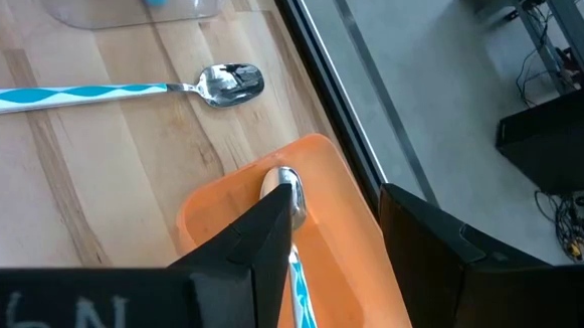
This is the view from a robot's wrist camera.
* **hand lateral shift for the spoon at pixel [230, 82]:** left by 8 centimetres
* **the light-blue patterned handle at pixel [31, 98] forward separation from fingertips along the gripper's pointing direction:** 11 centimetres
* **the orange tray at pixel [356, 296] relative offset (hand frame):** right by 3 centimetres, down by 18 centimetres, forward by 13 centimetres
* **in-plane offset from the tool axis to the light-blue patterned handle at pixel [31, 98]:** left by 20 centimetres, up by 1 centimetre
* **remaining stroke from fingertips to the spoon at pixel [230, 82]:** 18 centimetres
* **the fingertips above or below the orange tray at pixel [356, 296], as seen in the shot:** above
